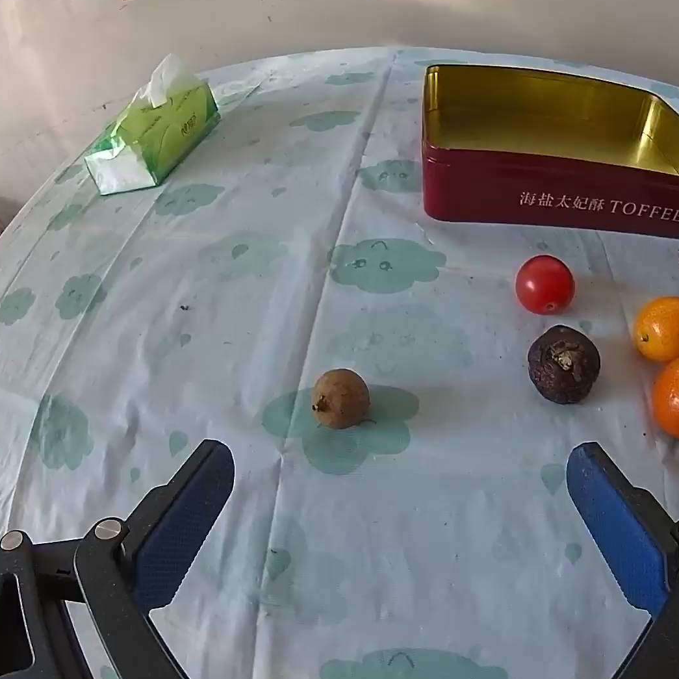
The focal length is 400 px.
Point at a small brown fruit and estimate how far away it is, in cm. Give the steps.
Pixel: (341, 392)
Edge pixels: (340, 368), (340, 429)
Size in pixels = 429 - 368 = 61 px
Real size ≈ 2.5 cm
Depth = focal length × real size / size in pixels = 400 × 2.5 / 61 = 16.4 cm
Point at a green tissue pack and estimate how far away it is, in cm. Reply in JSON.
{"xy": [171, 111], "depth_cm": 30.7}
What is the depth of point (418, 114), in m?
0.346
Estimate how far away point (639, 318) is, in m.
0.176
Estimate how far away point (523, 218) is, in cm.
23.8
